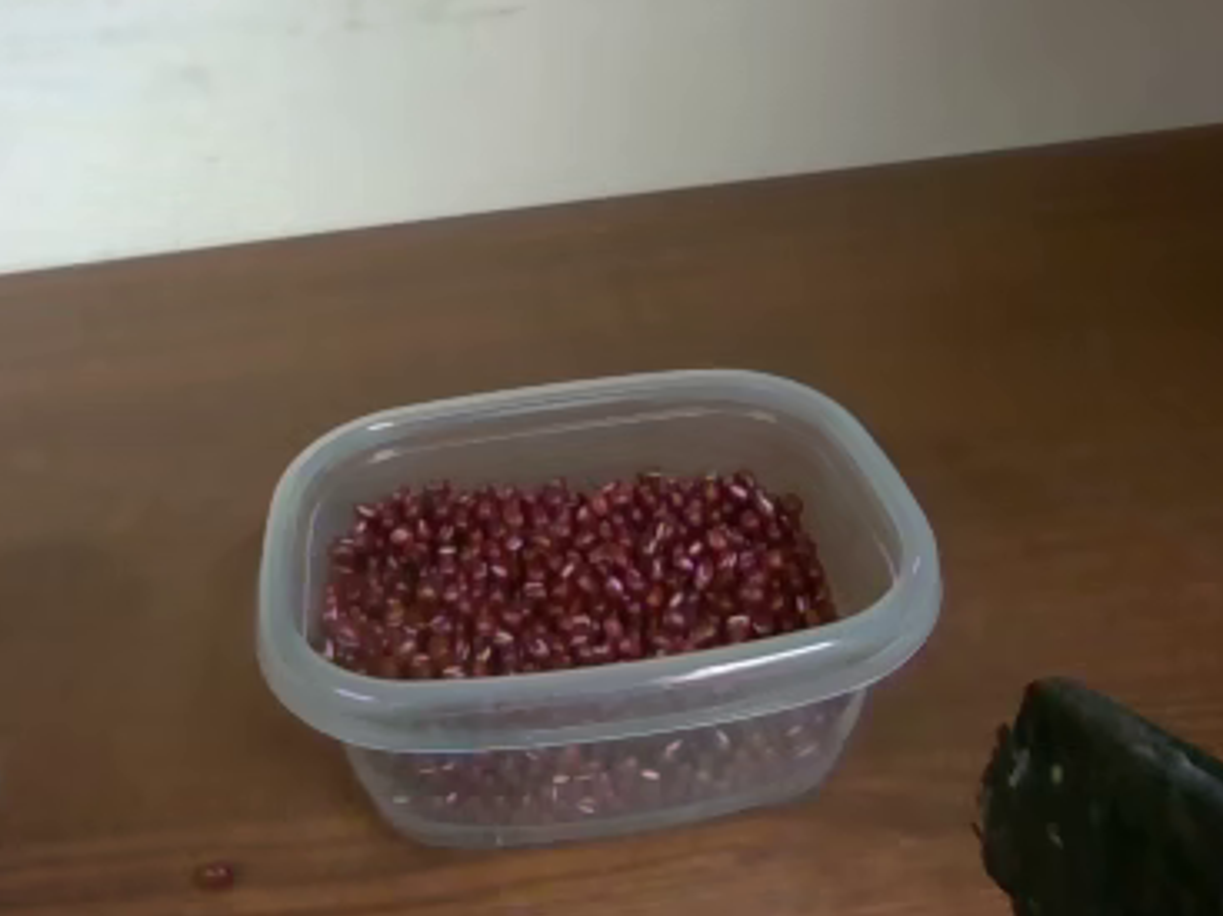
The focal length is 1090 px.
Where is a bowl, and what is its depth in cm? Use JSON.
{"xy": [688, 734], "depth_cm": 24.3}
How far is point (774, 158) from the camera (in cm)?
63.4
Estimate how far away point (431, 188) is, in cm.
61.9
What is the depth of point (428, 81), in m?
0.591
